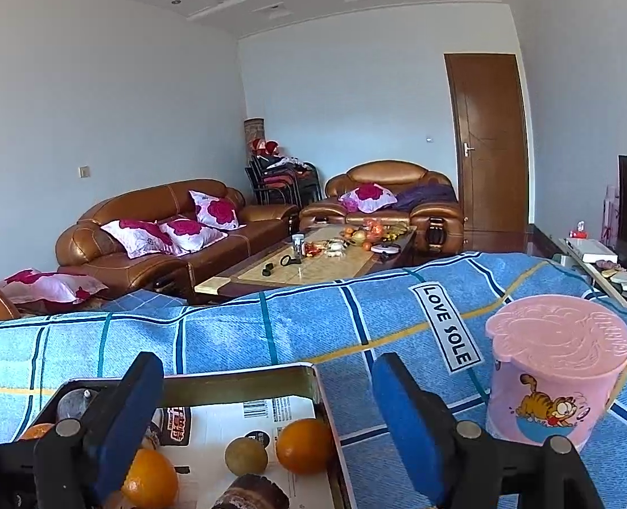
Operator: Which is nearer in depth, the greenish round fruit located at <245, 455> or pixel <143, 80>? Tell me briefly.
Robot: Going with the greenish round fruit located at <245, 455>.
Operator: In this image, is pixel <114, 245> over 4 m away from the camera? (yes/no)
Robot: no
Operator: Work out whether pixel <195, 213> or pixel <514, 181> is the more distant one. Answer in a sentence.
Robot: Pixel <514, 181> sits farther back.
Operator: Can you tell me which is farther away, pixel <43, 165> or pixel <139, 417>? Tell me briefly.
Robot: Pixel <43, 165>, by depth.
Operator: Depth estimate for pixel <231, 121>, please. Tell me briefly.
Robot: 4.08 m from the camera.
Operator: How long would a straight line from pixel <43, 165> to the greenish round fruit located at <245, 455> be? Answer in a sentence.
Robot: I'd say 2.68 m.
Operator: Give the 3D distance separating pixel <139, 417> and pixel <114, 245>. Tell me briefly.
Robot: About 2.37 m apart.
